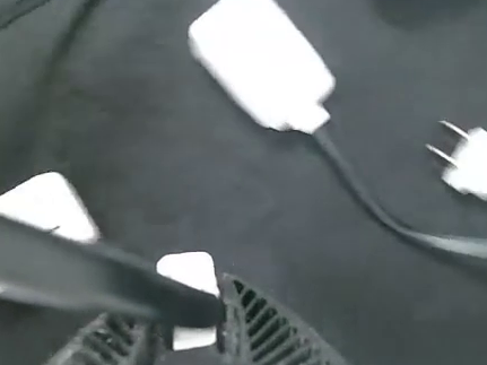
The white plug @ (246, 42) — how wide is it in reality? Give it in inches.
1.4 inches.
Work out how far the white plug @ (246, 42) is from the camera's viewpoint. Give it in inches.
8.0 inches.
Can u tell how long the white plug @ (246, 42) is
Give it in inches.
2.7 inches.
